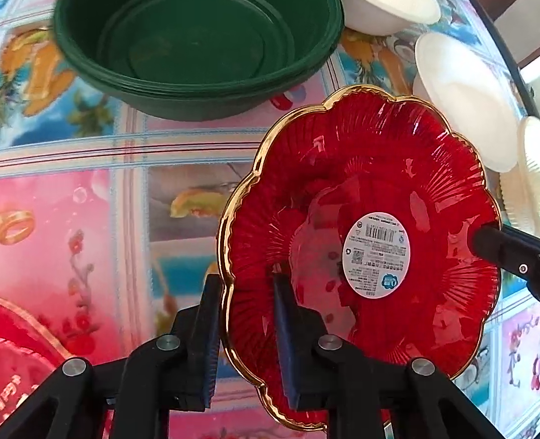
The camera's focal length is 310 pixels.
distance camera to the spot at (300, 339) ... 3.3 in
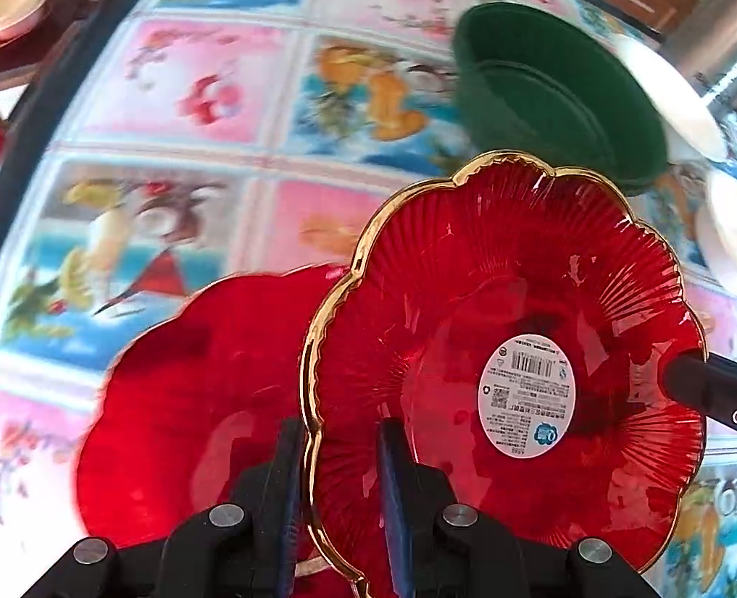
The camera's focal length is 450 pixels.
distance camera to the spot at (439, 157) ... 10.9 in
